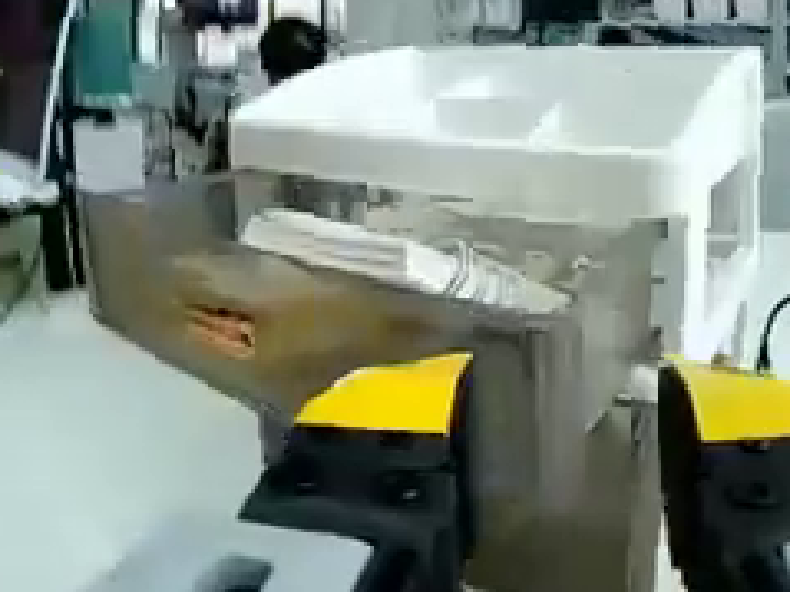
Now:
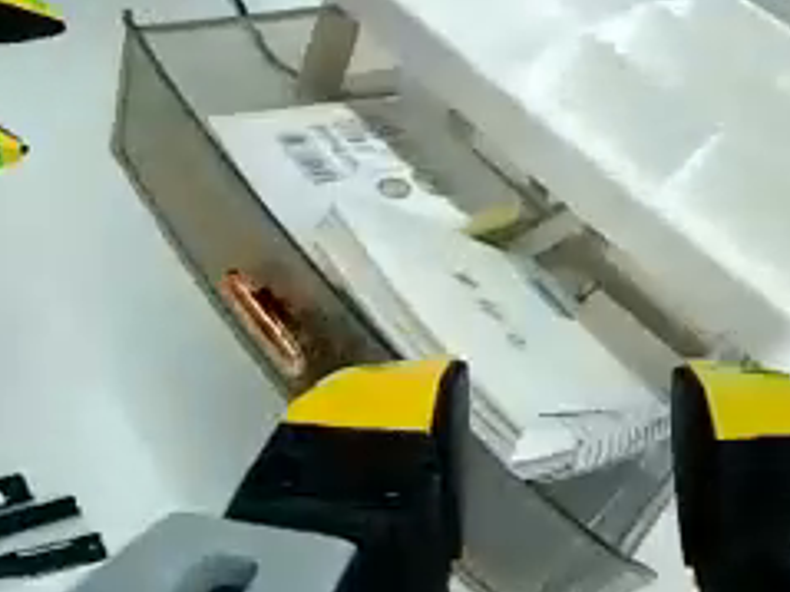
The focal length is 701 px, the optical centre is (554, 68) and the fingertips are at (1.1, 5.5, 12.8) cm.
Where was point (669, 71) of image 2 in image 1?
[521, 93]
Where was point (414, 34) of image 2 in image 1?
[312, 141]
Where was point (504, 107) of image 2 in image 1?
[398, 148]
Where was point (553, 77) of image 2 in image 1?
[432, 121]
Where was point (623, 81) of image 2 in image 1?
[487, 107]
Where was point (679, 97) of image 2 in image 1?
[532, 101]
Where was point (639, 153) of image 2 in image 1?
[509, 132]
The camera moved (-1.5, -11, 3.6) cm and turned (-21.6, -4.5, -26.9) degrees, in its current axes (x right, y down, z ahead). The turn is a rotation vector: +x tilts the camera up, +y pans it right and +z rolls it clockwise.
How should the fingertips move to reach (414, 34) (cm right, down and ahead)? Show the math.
Same point in image 1: (312, 141)
Lens distortion: small
With the camera's turn undone = (312, 141) rotated by (21.6, 4.5, 26.9) degrees = (414, -229)
Parallax in y = -229 - 34 = -263 px
Pixels from centre = -229 - 68 = -297 px
Depth = (focal length * move down - pixels from centre * move ahead) / parallax = (701 * (-11) - (-297) * 3.6) / (-263) = (-7711 - (-1069.2)) / (-263) = -6641.8 / (-263) = 25.3 cm
Right of the camera = (x - centre x) * depth / focal length = (414 - 554) * 25.3 / 701 = -5.1 cm
Down from the camera = (y - centre y) * depth / focal length = (34 - 68) * 25.3 / 701 = -1.2 cm
Offset = (right, down, depth) - fingertips = (-5.1, -1.2, 25.3) - (1.1, 5.5, 12.8) = (-6.2, -6.7, 12.5) cm
Between the fingers? no
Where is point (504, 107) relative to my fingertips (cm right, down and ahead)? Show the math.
Same point in image 1: (398, 148)
Lens distortion: small
With the camera's turn undone = (398, 148) rotated by (21.6, 4.5, 26.9) degrees = (491, -181)
Parallax in y = -181 - 107 = -288 px
Pixels from centre = -181 - 68 = -249 px
Depth = (focal length * move down - pixels from centre * move ahead) / parallax = (701 * (-11) - (-249) * 3.6) / (-288) = (-7711 - (-896.4)) / (-288) = -6814.6 / (-288) = 23.7 cm
Right of the camera = (x - centre x) * depth / focal length = (504 - 554) * 23.7 / 701 = -1.7 cm
Down from the camera = (y - centre y) * depth / focal length = (107 - 68) * 23.7 / 701 = 1.3 cm
Offset = (right, down, depth) - fingertips = (-1.7, 1.3, 23.7) - (1.1, 5.5, 12.8) = (-2.8, -4.2, 10.9) cm
Between the fingers? no
